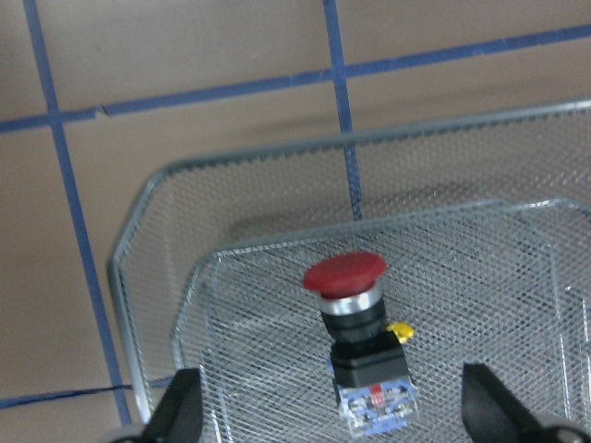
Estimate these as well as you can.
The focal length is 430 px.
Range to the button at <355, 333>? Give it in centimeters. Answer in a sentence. The camera is separated from the button at <355, 333> by 28.3 cm.
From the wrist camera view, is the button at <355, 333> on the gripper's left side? no
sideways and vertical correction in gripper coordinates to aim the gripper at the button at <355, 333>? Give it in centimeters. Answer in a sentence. Aligning the claw with the button at <355, 333> in the gripper's frame takes 2.6 cm to the right and 3.0 cm down.
